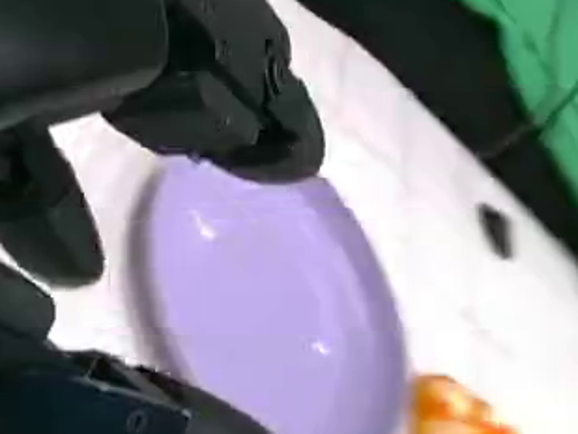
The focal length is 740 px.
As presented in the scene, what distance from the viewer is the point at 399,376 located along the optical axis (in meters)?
0.439

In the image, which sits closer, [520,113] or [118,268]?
[118,268]

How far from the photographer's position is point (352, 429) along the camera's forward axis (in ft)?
1.338

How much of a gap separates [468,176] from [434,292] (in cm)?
18.2

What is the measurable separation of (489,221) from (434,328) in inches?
7.58

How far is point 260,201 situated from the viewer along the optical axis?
44.8 centimetres

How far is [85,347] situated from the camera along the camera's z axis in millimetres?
315

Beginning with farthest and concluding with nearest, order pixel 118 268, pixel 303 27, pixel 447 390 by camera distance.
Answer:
pixel 303 27 > pixel 447 390 > pixel 118 268

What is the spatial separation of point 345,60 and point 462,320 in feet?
0.762

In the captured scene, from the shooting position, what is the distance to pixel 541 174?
2.513 feet

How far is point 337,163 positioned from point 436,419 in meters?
0.192

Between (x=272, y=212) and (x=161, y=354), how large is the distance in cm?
14.3

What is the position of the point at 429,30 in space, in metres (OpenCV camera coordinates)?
(0.117, -0.159, 0.666)

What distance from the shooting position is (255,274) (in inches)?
16.41

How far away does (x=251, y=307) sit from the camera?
40.1 centimetres

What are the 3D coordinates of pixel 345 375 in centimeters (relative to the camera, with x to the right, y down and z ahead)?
(3.2, 9.3, 43.4)

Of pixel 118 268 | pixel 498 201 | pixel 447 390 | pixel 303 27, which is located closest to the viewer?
pixel 118 268

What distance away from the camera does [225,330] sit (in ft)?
1.236

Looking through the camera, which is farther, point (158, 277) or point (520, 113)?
point (520, 113)

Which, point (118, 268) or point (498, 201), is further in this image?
point (498, 201)

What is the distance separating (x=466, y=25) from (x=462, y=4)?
0.065 ft

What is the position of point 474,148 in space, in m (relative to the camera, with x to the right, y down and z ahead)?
(0.174, -0.064, 0.745)

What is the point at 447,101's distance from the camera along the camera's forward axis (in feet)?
2.333
